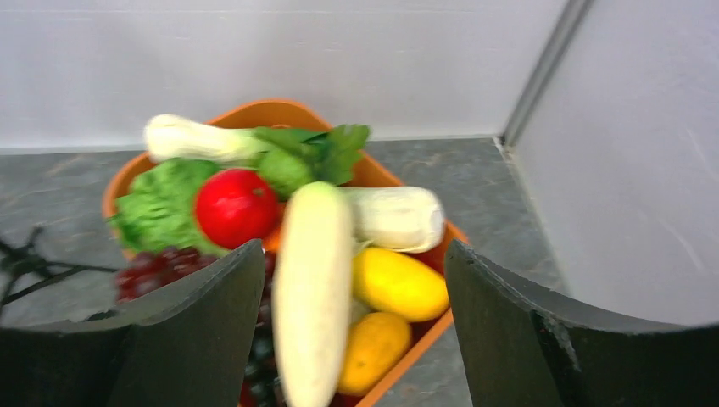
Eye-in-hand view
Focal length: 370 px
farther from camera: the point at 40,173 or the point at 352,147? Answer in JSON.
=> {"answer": "point at 40,173"}
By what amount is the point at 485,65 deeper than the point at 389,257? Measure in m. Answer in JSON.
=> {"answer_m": 0.246}
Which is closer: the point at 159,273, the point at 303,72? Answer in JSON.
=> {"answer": "point at 159,273"}
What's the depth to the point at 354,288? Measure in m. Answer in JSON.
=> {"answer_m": 0.373}
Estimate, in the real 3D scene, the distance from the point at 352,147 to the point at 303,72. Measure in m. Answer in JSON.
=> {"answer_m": 0.267}
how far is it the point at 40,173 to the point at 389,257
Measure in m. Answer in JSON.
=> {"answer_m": 0.641}
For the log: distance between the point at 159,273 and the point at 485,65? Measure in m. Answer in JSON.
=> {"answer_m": 0.578}
